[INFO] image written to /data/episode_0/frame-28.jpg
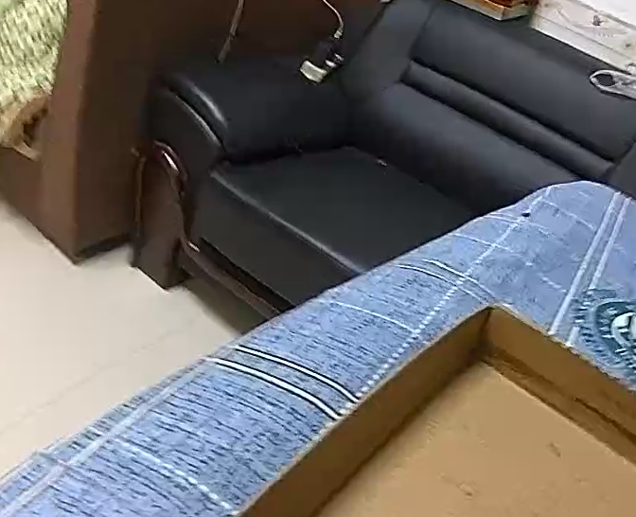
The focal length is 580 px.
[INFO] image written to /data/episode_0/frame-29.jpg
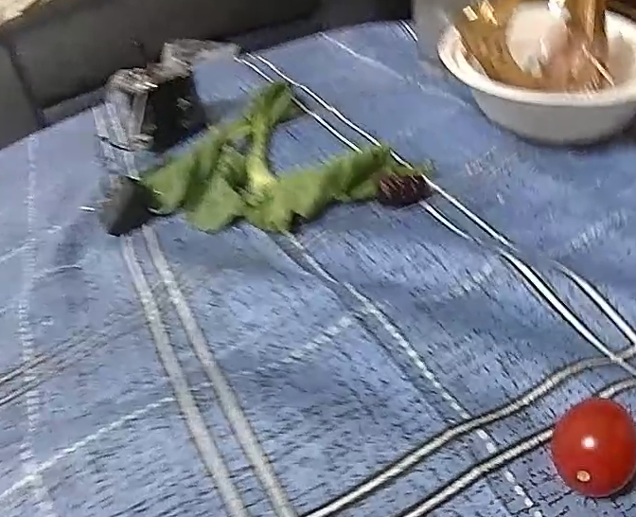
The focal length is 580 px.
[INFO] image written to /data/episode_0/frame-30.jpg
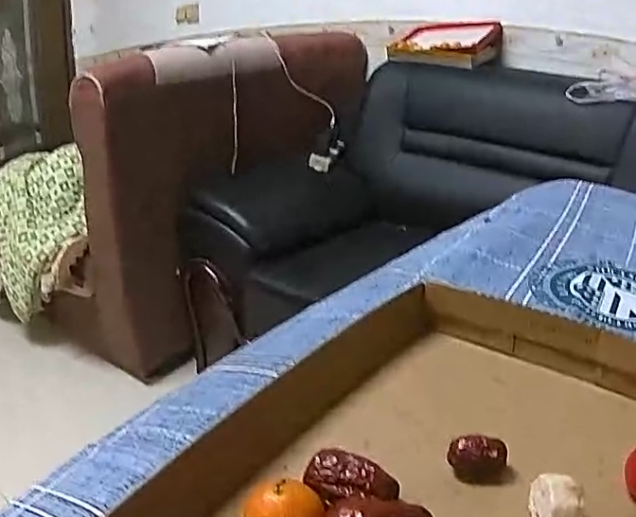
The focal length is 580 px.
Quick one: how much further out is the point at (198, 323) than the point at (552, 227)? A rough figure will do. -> Around 1085 mm
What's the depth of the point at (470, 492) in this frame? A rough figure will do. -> Around 257 mm
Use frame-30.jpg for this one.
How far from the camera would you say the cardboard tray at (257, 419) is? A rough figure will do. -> Around 286 mm
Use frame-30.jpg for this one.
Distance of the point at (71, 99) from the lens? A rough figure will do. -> Around 1418 mm
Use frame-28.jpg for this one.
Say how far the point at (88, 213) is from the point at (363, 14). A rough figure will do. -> Around 958 mm
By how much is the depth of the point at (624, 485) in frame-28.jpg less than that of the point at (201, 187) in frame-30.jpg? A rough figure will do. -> 1316 mm
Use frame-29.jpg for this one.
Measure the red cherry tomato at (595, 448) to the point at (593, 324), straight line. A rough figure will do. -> Around 81 mm
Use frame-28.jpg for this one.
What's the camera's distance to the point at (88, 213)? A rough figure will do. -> Around 1500 mm
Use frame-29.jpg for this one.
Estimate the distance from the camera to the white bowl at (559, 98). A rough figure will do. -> Around 304 mm
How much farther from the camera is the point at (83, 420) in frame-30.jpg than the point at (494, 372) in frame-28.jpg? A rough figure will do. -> 1262 mm
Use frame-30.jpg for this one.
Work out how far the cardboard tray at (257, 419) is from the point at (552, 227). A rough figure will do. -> Around 426 mm
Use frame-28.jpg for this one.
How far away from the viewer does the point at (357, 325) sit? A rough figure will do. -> Around 324 mm
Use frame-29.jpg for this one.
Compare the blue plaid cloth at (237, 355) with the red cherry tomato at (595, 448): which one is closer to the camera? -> The red cherry tomato
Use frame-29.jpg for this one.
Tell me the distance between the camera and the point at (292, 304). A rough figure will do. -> Around 254 mm
